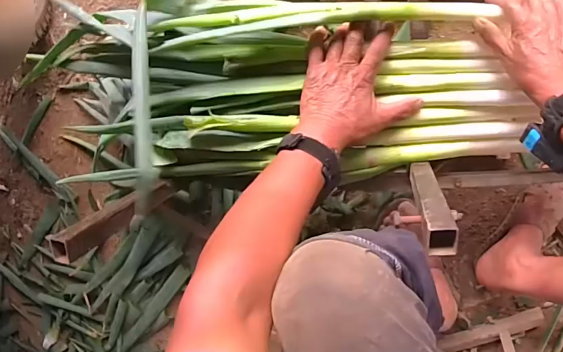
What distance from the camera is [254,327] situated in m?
0.332

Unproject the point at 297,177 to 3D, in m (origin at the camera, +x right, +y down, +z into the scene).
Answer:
(0.016, 0.001, 0.425)

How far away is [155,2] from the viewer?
53.6 cm

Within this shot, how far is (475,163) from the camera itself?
0.662 m

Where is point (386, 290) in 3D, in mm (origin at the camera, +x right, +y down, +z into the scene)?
(82, 95, 325)

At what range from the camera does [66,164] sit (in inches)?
35.12

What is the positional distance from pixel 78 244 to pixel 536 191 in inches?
27.02

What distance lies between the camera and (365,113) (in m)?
0.486

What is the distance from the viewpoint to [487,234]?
69.5 cm

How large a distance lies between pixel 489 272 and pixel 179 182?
51.6 cm

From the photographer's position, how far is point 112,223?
0.444 m

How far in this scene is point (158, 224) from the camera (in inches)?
32.27

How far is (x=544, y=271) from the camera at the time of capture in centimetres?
49.8

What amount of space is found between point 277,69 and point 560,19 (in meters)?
0.374

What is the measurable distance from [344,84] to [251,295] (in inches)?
10.86

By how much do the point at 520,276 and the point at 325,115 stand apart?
38.6cm

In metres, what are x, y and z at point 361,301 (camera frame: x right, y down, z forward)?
(0.059, 0.099, 0.312)

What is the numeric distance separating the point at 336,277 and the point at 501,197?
1.614ft
